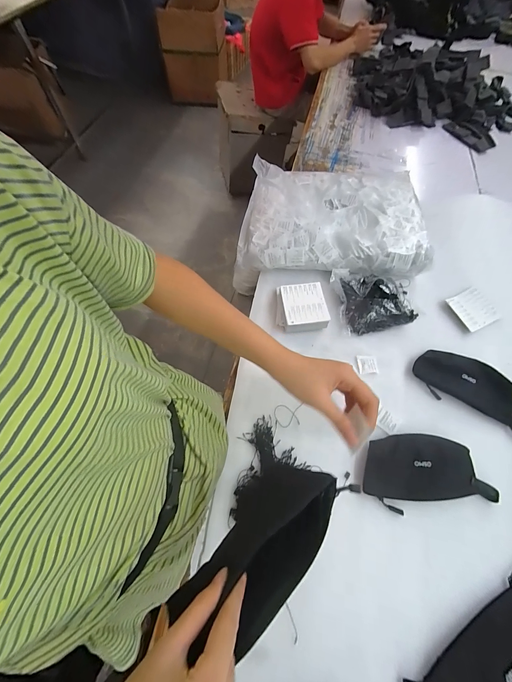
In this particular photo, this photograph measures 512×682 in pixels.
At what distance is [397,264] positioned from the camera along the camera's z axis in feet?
2.11

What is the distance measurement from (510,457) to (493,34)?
92.67 inches

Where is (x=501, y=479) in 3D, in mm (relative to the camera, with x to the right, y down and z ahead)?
(428, 236, 507)

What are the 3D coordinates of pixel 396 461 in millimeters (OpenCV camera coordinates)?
(243, 202, 508)

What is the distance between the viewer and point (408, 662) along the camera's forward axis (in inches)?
16.56

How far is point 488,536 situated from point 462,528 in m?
0.04

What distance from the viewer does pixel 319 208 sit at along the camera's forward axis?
665mm

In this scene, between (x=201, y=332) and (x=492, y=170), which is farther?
(x=492, y=170)

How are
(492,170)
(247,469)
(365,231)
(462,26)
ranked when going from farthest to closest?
(462,26), (492,170), (365,231), (247,469)

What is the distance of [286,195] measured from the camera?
0.70 metres

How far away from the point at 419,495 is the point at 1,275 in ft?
1.93

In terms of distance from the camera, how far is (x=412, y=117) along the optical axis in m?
1.01

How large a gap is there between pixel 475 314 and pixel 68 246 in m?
0.78

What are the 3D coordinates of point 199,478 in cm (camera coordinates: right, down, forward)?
(-6.4, 16.2, 37.8)

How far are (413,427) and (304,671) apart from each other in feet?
1.22

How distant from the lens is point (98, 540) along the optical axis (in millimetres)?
260

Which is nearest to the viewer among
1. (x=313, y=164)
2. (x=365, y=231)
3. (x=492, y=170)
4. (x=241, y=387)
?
(x=241, y=387)

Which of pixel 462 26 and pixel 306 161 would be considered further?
pixel 462 26

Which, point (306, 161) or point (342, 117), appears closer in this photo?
point (306, 161)

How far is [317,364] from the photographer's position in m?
0.33

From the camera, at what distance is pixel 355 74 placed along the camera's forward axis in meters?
1.22

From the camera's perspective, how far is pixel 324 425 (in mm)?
544

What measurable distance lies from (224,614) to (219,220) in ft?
6.68
